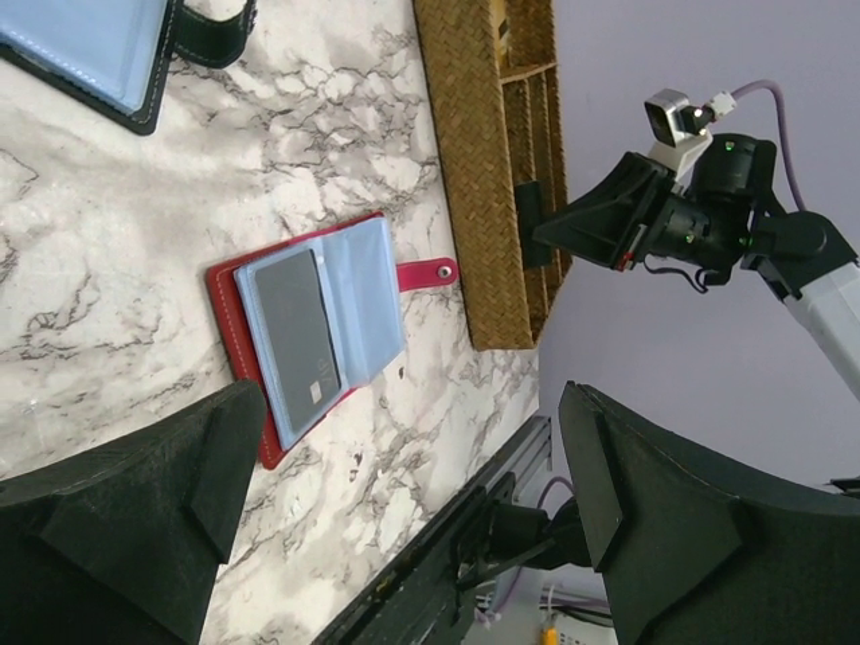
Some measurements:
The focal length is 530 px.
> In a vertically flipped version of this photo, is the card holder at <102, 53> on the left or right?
left
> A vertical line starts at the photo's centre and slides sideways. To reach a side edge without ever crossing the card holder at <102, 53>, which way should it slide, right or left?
right
